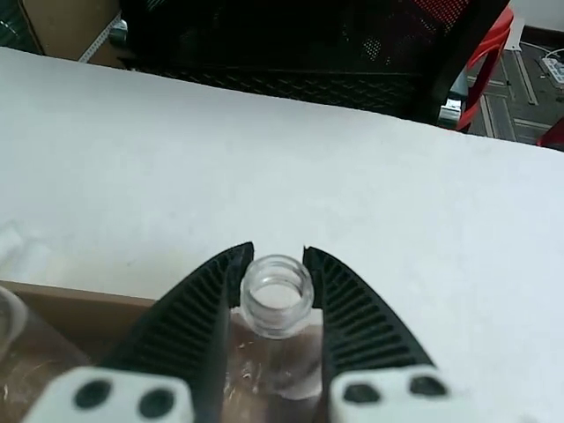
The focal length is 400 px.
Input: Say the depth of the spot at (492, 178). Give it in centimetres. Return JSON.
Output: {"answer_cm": 35.4}
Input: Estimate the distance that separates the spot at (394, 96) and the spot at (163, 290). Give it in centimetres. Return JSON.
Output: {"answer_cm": 41.5}
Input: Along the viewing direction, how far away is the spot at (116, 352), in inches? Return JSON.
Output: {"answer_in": 3.4}
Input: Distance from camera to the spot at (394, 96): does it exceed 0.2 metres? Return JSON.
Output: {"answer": true}
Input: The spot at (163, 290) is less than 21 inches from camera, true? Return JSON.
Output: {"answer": true}
